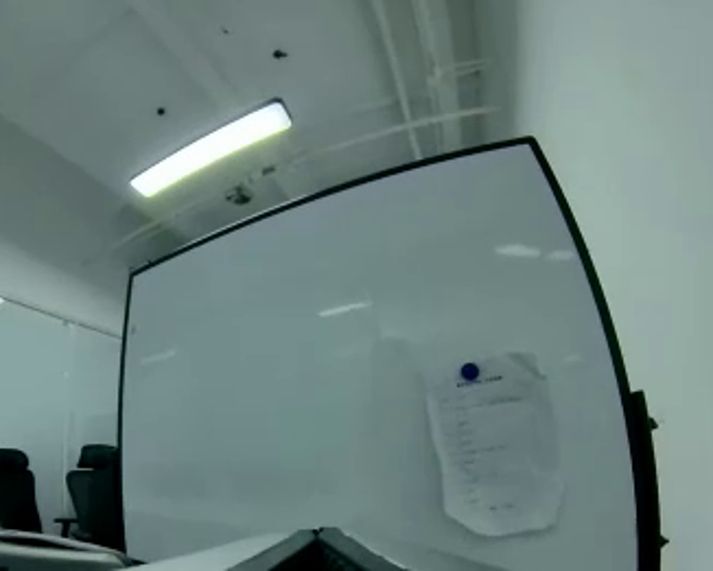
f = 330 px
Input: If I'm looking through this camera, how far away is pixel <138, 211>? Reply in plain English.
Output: Pixel <138, 211> sits about 3.43 m away.
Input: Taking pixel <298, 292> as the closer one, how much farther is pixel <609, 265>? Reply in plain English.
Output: Roughly 0.54 m.
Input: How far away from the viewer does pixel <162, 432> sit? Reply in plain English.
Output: Roughly 0.68 m.
